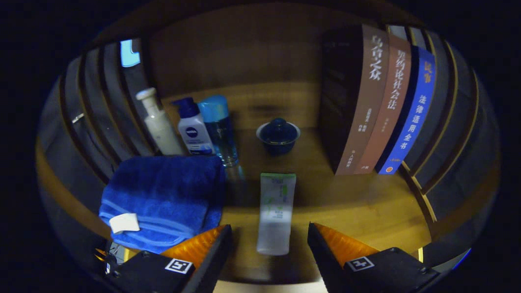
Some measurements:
### Along the camera's left-right direction, which way would the dark blue cap at (184, 106) have to move to get closer to the white tube: right or left?
(A) right
(B) left
A

### Suppose the image is rotated 180 degrees. Which of the white tube or the cream pump bottle at (159, 124) would end up nearer the top edge?
(A) the cream pump bottle
(B) the white tube
B

### If the white tube shifted slightly right in the frame, would the horizontal distance between the white tube and the dark blue cap at (184, 106) shrink?
(A) no
(B) yes
A

### Would a line sliding down from the top of the photo reach the white tube before the dark blue cap at (184, 106)?
(A) no
(B) yes
A

